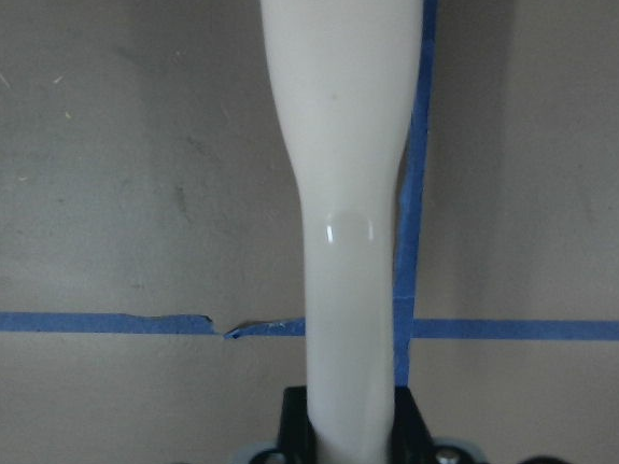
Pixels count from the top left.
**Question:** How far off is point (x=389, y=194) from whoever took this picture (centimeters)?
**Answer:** 12.4 cm

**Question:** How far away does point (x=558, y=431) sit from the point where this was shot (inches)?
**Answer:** 9.3 in

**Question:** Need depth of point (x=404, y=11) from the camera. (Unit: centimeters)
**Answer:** 11.5 cm

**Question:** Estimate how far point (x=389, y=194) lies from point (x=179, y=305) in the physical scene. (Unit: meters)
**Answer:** 0.130 m

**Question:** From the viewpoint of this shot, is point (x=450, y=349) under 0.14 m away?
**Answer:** No

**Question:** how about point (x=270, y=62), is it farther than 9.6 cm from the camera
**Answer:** Yes

